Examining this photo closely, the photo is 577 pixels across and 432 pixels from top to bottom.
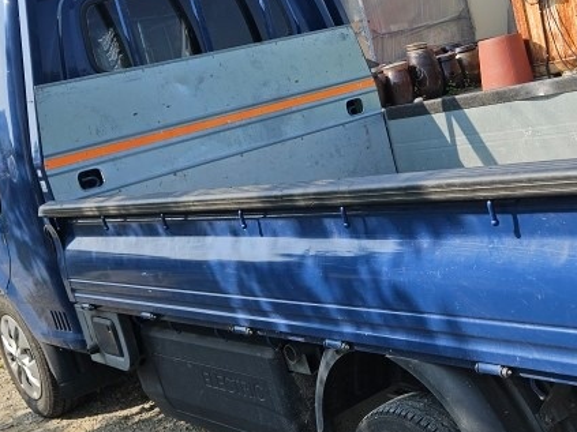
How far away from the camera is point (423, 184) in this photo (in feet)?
8.23

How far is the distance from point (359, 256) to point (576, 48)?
926 centimetres

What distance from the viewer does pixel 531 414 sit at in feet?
8.37

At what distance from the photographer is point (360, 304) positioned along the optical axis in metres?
2.88

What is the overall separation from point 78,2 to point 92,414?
7.71ft

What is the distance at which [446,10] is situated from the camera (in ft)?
53.0

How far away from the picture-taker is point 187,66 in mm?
4818

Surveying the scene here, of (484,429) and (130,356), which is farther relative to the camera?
(130,356)

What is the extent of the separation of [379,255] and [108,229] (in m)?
1.74

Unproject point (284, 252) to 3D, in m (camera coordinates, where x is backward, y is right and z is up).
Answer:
(-3.18, -0.01, -0.12)

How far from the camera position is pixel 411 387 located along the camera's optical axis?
317cm

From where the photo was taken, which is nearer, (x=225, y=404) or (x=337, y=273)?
(x=337, y=273)

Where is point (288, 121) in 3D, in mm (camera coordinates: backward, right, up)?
(-4934, 7, 465)

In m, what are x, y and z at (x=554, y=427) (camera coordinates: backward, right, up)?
(-2.55, 0.71, -0.57)

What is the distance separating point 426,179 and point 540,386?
638mm

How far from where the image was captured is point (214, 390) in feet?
13.0

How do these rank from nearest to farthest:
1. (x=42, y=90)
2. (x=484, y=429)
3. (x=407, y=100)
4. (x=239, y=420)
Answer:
(x=484, y=429), (x=239, y=420), (x=42, y=90), (x=407, y=100)

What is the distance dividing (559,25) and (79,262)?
8.42 m

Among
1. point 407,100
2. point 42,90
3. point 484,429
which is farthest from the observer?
point 407,100

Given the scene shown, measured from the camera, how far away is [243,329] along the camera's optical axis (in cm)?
353

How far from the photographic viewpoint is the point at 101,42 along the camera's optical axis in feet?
15.8

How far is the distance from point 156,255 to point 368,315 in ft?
4.16
